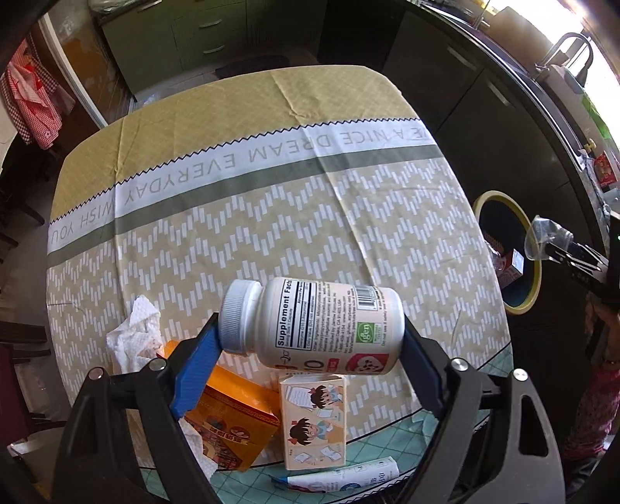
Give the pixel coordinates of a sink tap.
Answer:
(589, 57)

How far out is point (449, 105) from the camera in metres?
0.599

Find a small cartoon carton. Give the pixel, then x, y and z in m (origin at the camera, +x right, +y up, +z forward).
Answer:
[314, 419], at (0.006, -0.140, 0.168)

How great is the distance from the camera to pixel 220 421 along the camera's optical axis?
143 millimetres

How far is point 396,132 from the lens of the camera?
27.4 centimetres

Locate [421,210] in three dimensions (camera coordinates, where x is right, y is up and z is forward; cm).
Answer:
(12.9, 5.1, 24.6)

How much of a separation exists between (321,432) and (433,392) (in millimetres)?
150

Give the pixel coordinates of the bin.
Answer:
(531, 279)

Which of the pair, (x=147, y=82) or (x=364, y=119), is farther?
(x=147, y=82)

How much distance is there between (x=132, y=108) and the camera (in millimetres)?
1082

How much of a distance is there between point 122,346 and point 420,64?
1074mm

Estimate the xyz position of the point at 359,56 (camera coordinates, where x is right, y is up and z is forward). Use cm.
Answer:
(25.8, 99.7, 87.0)

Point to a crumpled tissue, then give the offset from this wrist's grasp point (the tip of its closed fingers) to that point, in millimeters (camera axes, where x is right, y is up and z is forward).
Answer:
[136, 337], offset (-144, -35, 23)

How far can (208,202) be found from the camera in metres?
0.224

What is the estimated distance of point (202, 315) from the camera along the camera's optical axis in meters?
0.197

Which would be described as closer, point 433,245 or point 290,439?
point 290,439

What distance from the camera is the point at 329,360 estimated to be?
9.7 centimetres

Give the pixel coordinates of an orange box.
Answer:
(233, 423)

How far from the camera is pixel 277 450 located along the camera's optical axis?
17.0 cm

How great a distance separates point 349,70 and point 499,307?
1.383 feet

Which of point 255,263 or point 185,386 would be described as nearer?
point 185,386

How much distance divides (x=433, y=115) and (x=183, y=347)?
98.2 cm

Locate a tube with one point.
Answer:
(349,475)
